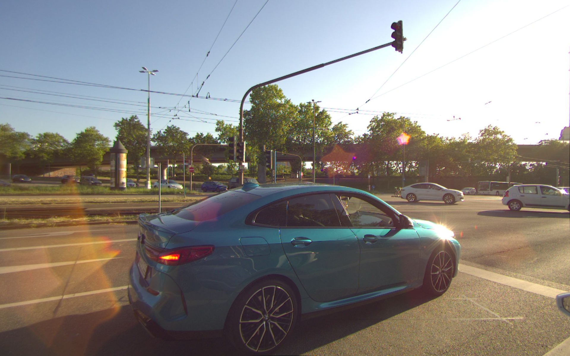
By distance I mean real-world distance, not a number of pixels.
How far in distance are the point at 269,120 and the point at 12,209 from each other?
116 ft

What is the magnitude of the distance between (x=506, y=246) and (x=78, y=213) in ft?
47.6

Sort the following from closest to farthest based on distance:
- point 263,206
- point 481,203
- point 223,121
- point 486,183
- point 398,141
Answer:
point 263,206, point 481,203, point 223,121, point 486,183, point 398,141

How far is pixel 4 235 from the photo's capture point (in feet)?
23.9

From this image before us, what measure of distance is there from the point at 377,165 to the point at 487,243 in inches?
2492

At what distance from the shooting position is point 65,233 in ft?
25.2

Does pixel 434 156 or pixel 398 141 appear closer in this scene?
pixel 434 156

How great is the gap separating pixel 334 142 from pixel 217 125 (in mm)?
33574

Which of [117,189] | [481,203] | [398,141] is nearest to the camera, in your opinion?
[481,203]

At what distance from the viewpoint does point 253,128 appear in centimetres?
4962

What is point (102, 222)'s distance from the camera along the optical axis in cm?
954

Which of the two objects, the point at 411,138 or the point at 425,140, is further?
the point at 425,140

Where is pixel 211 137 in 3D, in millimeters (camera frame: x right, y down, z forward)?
(-15823, -8591, 60820)

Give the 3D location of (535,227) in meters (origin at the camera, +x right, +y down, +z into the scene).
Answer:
(8.26, 1.53, 9.73)

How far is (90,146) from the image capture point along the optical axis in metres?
75.0

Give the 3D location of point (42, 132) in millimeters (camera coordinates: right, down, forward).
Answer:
(-64917, -12250, 77715)

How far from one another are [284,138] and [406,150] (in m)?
29.3

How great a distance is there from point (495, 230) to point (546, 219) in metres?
4.88

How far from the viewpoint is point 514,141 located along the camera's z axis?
259ft

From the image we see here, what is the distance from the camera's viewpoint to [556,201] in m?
15.8

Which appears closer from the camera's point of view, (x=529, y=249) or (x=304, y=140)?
(x=529, y=249)

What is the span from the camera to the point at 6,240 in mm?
6651

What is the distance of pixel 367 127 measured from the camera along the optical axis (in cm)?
7114
